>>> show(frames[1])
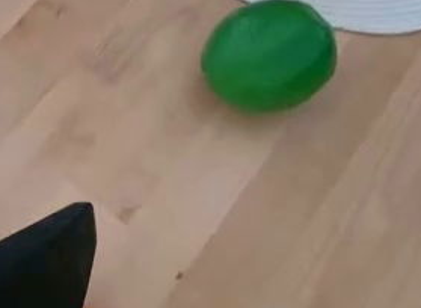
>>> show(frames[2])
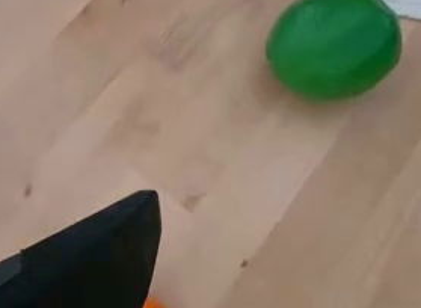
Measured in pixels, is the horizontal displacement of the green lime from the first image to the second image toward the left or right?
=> right
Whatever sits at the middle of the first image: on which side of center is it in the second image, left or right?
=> right
